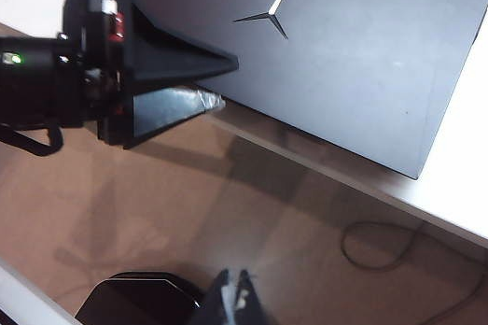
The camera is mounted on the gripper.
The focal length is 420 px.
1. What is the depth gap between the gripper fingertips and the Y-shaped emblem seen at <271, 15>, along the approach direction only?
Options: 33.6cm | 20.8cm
33.6cm
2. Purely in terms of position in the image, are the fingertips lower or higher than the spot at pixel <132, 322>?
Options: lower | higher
higher
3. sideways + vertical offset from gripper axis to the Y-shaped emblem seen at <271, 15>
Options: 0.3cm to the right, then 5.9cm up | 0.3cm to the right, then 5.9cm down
0.3cm to the right, then 5.9cm down
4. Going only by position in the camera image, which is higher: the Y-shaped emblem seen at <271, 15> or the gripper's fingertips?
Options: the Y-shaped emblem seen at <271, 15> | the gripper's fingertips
the Y-shaped emblem seen at <271, 15>
